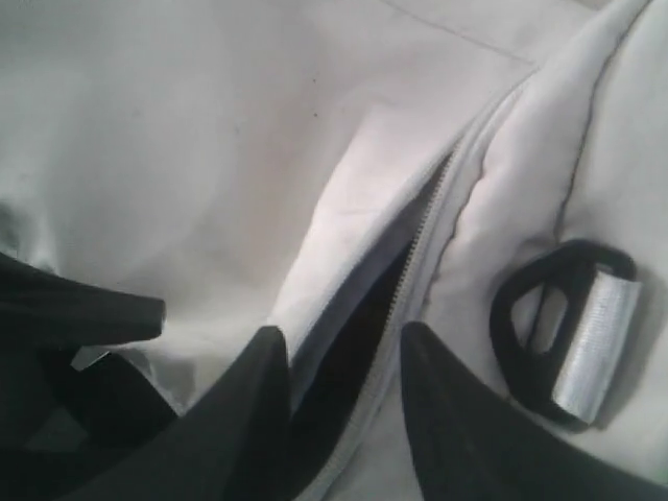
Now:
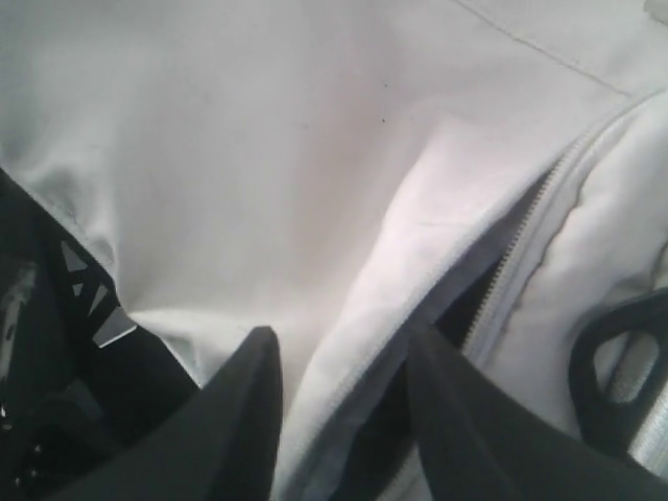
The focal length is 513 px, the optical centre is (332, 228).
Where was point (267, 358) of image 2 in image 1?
on the gripper
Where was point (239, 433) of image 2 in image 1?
on the gripper
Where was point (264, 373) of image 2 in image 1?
on the gripper
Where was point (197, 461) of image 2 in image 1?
on the gripper
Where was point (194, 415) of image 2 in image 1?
on the gripper
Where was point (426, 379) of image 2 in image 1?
on the gripper
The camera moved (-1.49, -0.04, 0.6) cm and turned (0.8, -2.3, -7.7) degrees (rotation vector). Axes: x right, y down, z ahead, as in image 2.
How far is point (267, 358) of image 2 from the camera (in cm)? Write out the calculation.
In image 1: it moves with the camera, so can't triangulate
Depth by eye ≈ 10.3 cm
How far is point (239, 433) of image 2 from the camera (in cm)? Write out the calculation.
In image 1: it moves with the camera, so can't triangulate
Depth by eye ≈ 8.0 cm
